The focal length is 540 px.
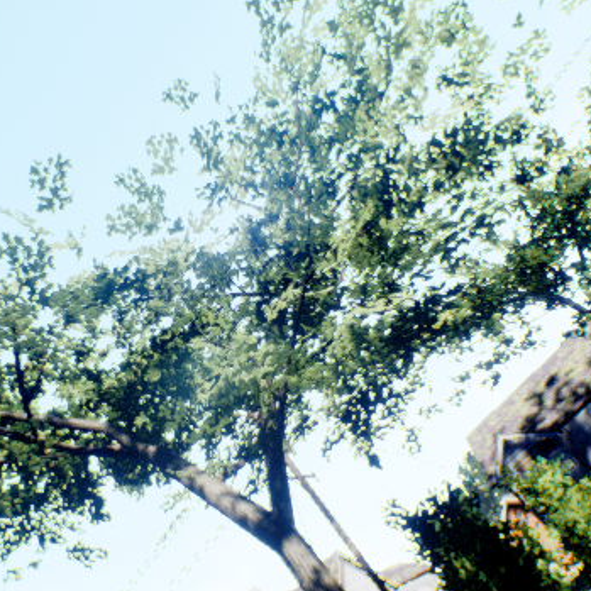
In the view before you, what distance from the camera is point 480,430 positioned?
45453mm

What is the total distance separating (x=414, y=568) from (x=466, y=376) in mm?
35043

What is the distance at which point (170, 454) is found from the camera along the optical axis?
29.0 feet

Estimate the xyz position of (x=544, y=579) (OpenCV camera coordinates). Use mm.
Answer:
(5473, 6464, 13053)

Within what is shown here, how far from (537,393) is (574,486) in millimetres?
21035

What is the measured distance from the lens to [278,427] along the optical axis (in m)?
7.68

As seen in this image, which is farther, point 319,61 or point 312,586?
point 319,61

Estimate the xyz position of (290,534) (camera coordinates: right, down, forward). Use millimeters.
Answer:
(-121, 3172, 7152)

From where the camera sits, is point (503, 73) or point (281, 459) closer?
point (281, 459)

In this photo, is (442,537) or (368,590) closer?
(442,537)

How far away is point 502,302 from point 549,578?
23.1m

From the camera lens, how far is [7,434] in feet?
24.6

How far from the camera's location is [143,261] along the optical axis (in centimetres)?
876

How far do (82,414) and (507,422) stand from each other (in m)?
38.8

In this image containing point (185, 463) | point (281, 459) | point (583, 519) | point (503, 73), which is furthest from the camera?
point (583, 519)

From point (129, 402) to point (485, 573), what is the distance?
29.6 ft

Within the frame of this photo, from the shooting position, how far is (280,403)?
7594 mm

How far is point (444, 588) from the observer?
44.8ft

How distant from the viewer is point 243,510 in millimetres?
7614

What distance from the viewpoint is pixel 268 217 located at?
9.78 meters

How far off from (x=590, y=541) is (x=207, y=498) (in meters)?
18.7

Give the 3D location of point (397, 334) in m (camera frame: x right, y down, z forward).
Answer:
(1.24, 0.52, 7.25)

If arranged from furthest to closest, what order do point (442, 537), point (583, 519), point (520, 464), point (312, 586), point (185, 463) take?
point (520, 464), point (583, 519), point (442, 537), point (185, 463), point (312, 586)
